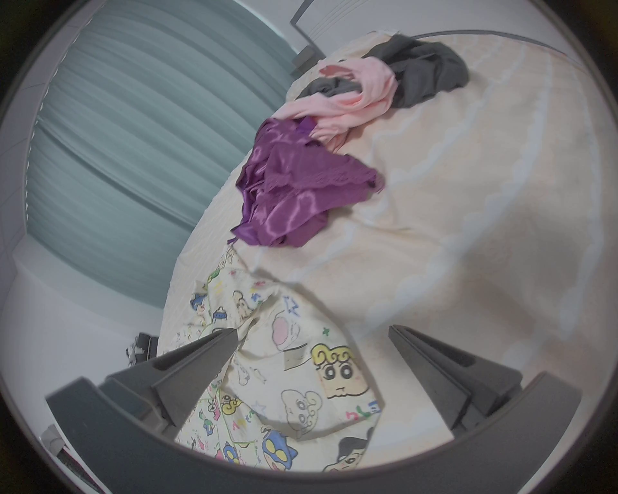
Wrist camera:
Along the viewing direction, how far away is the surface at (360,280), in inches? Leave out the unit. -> 5.1
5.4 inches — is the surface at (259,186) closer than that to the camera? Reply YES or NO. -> NO
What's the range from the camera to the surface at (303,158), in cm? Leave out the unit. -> 16.1
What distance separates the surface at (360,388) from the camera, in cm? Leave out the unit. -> 9.0
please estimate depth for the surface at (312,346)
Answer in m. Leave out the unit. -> 0.128
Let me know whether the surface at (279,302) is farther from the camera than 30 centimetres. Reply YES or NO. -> NO
